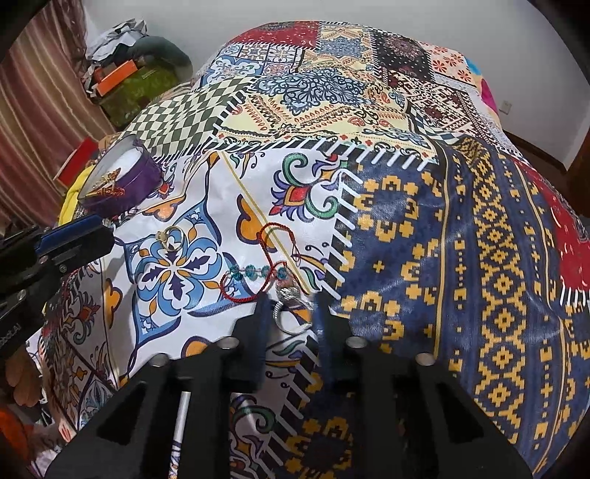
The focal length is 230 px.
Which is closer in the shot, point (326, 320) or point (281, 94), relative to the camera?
point (326, 320)

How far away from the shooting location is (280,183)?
14.1 cm

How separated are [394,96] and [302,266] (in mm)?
265

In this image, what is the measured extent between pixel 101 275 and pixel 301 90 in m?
0.248

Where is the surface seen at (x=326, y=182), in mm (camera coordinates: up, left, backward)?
(38, -24, -137)

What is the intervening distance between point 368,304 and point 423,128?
20.6 centimetres

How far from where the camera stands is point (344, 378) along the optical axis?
6.4 centimetres

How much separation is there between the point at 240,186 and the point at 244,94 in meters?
0.112

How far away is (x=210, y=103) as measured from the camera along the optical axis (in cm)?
19.8

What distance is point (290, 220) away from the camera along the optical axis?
13.9 centimetres

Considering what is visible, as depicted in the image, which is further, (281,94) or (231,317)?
(281,94)

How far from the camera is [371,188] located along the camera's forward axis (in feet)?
0.421

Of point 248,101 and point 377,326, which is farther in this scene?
point 248,101

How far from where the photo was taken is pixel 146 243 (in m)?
0.153

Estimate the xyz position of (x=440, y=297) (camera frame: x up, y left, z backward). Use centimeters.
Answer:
(-2.8, -8.0, -9.7)

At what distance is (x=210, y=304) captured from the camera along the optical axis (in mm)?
123

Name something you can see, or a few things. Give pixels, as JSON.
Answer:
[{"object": "silver ring", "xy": [291, 306]}]

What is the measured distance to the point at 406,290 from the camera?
0.113 metres
